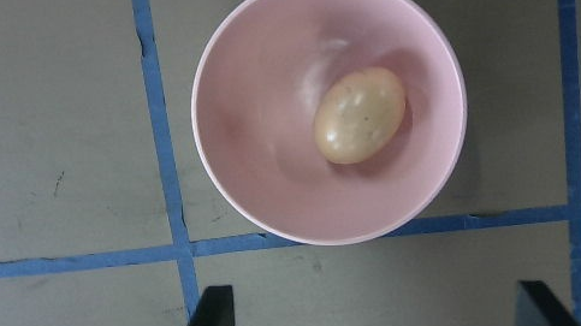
### Determine the distance from the pink bowl at pixel x=315, y=28 to the small tan-brown oval egg at pixel x=361, y=112. In inches, please.
That's roughly 2.1 in.

### In this image, is the small tan-brown oval egg narrower than 1.7 in?
No.

### what depth is the small tan-brown oval egg at
In inches, please.
11.3 in, roughly.

### Please report the distance between the lens and the pink bowl. In inches, please.
Looks like 11.8 in.

